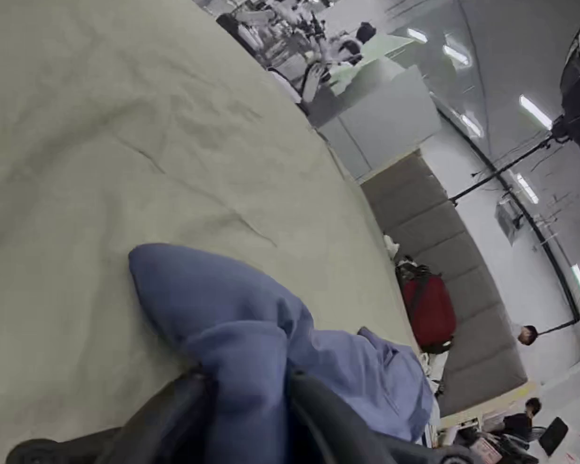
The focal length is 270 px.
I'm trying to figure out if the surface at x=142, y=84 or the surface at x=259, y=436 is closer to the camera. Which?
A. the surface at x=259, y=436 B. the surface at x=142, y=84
A
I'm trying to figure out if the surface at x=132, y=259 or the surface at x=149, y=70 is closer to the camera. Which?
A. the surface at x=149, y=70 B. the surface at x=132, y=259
B
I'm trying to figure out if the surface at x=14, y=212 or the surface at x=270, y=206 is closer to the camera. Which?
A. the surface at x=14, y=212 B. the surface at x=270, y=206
A
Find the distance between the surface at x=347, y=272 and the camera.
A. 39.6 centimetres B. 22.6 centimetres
A
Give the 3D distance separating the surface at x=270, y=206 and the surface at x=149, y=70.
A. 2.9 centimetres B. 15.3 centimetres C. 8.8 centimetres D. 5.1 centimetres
B
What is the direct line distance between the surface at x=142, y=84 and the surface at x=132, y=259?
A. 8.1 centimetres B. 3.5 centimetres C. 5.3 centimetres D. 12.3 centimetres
D
